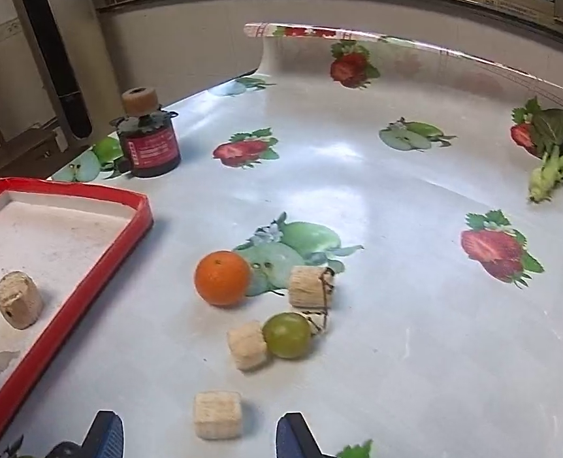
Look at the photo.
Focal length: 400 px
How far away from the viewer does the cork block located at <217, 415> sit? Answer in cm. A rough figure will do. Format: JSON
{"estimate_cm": 18}

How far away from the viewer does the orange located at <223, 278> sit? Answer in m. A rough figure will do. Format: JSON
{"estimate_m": 0.25}

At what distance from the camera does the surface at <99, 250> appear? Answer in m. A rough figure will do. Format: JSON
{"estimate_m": 0.31}

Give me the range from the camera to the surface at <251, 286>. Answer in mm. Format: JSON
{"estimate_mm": 273}

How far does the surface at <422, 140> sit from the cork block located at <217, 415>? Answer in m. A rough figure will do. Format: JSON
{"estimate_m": 0.38}

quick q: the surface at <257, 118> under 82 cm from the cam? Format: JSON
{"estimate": true}

